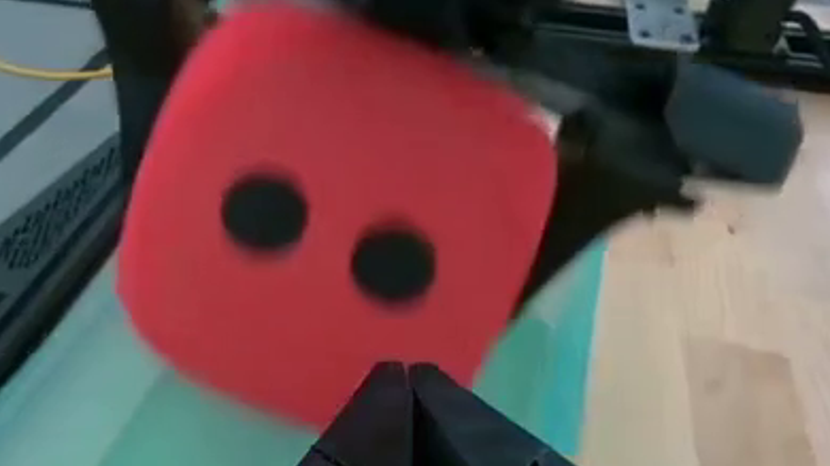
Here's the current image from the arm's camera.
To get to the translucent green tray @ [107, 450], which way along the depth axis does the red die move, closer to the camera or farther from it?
farther

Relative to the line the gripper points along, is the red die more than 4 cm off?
no

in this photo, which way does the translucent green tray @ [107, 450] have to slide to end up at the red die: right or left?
right

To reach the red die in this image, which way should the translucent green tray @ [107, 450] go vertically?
up

